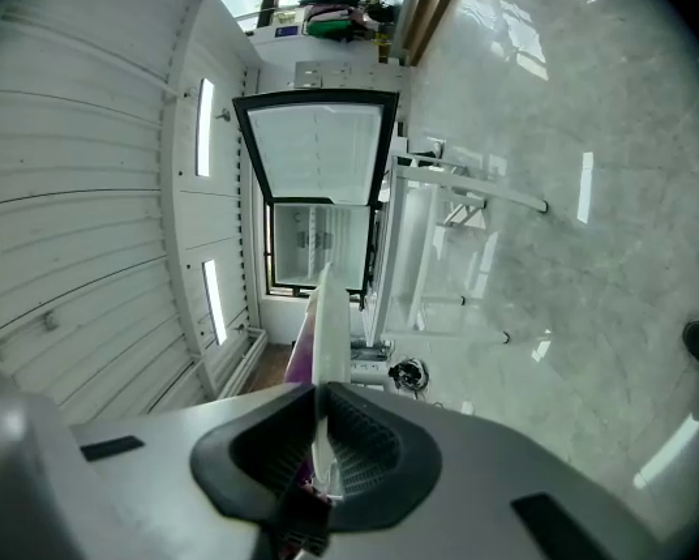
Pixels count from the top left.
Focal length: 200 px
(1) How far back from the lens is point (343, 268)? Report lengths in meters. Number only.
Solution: 1.114
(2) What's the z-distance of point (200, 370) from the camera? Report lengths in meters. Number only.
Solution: 2.206
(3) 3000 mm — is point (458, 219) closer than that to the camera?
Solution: Yes.
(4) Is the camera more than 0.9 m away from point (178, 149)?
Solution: Yes.
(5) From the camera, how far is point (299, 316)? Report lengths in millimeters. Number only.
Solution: 4148
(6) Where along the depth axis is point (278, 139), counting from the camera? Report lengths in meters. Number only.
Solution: 0.526
